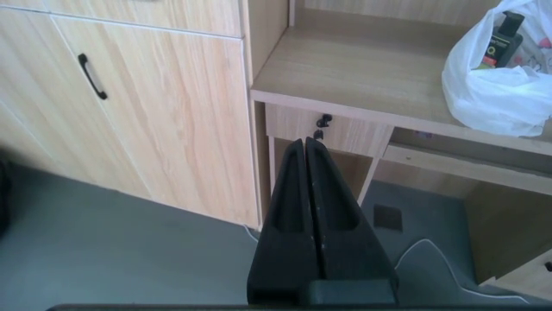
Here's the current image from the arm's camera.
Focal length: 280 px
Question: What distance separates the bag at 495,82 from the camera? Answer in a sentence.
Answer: The camera is separated from the bag at 495,82 by 492 mm.

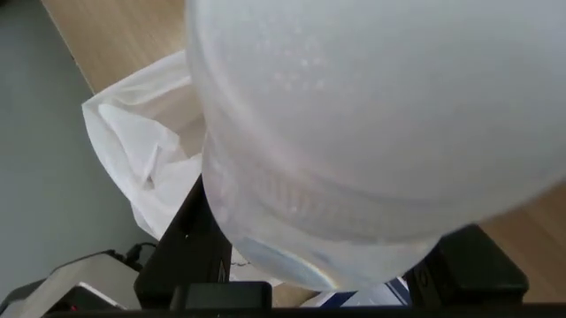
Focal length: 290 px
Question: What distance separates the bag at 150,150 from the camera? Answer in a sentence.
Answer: The camera is separated from the bag at 150,150 by 264 mm.

